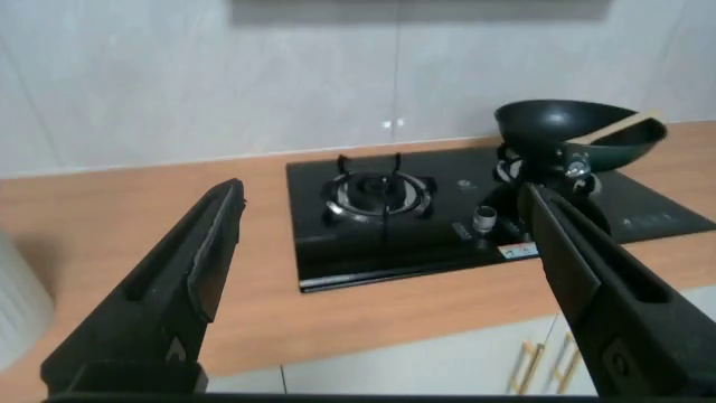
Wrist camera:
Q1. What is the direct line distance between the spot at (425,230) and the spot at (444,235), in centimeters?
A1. Close to 3.4 centimeters.

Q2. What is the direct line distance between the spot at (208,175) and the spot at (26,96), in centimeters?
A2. Close to 38.9 centimeters.

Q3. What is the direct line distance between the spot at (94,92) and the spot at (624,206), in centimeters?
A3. Close to 109.5 centimeters.

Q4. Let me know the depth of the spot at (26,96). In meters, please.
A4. The spot at (26,96) sits about 0.747 meters away.

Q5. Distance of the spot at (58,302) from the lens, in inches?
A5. Approximately 19.8 inches.

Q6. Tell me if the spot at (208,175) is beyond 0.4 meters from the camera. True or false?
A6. True.

